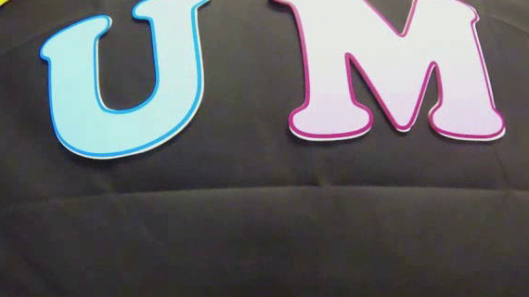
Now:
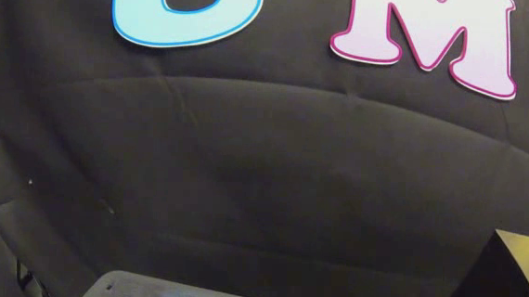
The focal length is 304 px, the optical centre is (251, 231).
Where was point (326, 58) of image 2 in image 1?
[288, 144]
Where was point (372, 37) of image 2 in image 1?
[335, 105]
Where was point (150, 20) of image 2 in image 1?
[91, 125]
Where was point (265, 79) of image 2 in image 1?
[225, 182]
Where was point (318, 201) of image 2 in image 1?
out of view
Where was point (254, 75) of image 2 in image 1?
[212, 180]
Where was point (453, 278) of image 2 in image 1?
out of view
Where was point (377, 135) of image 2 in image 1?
[363, 224]
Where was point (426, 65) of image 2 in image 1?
[402, 124]
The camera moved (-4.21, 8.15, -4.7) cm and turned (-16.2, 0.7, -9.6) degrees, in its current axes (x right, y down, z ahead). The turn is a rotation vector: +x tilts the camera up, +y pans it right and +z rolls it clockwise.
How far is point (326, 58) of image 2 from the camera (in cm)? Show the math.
Same point in image 1: (288, 144)
Lens distortion: too large to triangulate
Depth ≈ 39.7 cm
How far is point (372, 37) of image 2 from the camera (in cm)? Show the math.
Same point in image 1: (335, 105)
Lens distortion: too large to triangulate
Depth ≈ 35.9 cm
